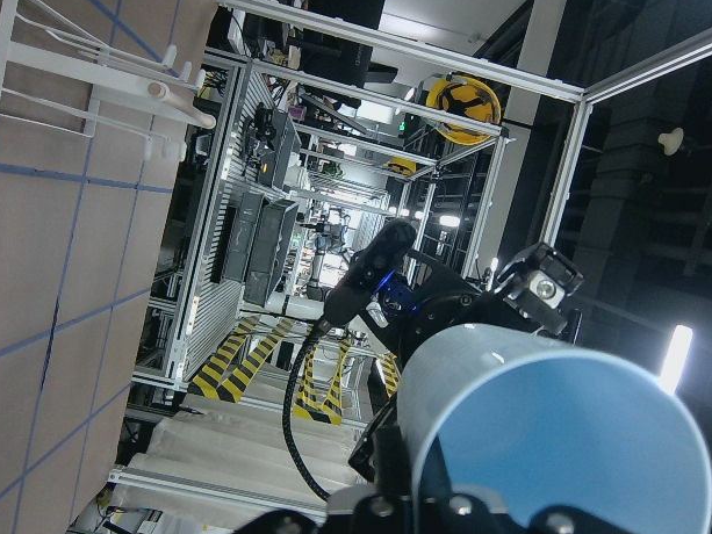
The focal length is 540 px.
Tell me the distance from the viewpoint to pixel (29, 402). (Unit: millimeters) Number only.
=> 821
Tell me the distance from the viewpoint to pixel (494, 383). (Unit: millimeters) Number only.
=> 197
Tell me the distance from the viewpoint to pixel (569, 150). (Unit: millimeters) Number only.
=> 1284
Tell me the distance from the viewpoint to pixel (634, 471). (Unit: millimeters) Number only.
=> 160
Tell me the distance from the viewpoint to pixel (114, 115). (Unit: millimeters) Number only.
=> 863
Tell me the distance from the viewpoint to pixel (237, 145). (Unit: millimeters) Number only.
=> 1959
